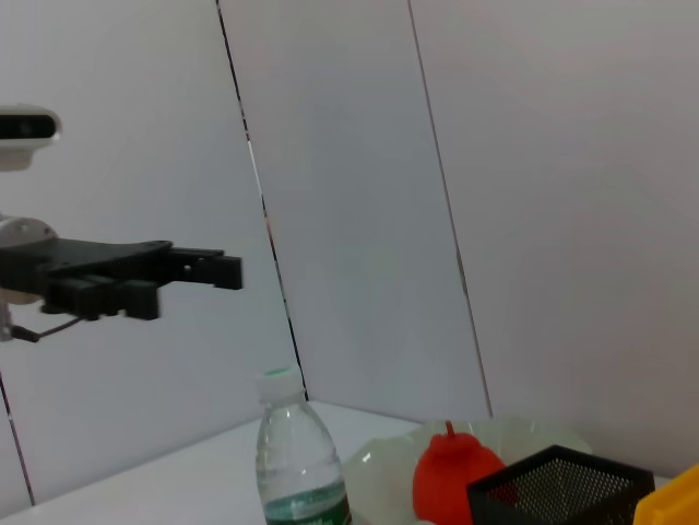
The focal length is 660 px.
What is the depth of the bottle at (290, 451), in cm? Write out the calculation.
Real span ≈ 5.4 cm
Endpoints: (256, 458), (333, 443)
Span in the image = sqrt((333 - 256)^2 + (458 - 443)^2) = 78 px
Distance = focal length * real span / span in the image = 660 * 5.4 / 78 = 45.7 cm
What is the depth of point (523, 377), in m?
0.668
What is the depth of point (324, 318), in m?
0.957
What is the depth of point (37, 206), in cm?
86.0
